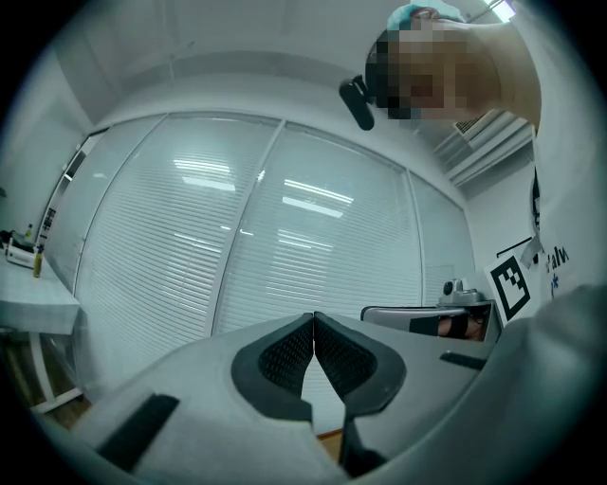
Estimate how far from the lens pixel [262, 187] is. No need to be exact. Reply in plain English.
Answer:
The camera is separated from pixel [262, 187] by 26 inches.
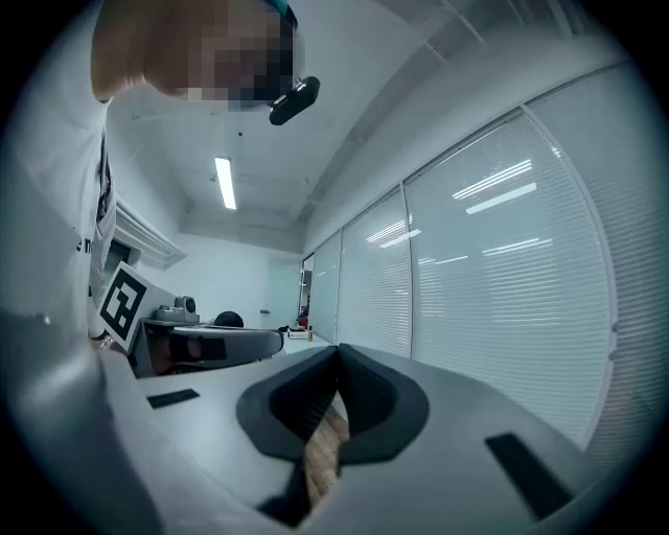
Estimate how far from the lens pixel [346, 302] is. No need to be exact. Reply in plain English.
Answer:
The camera is separated from pixel [346, 302] by 69 inches.
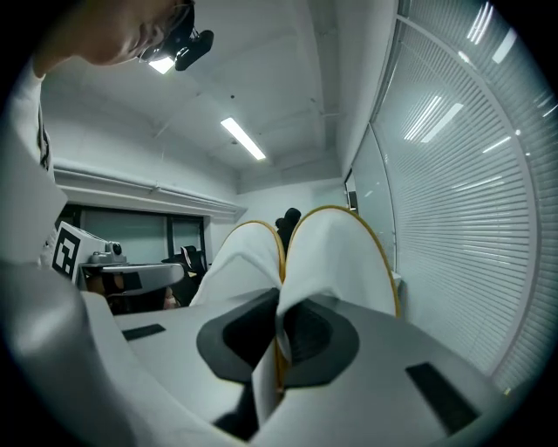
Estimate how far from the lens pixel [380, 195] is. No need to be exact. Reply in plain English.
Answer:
The camera is separated from pixel [380, 195] by 47 inches.
